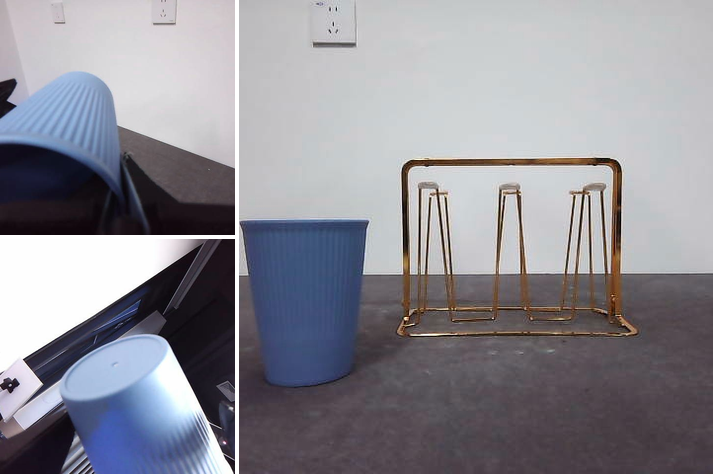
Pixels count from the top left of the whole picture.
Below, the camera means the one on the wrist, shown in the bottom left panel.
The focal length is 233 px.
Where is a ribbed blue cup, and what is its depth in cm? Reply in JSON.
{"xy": [135, 414], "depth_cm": 9.3}
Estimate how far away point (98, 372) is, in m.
0.106
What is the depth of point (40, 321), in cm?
114.6
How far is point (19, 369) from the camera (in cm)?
102.1
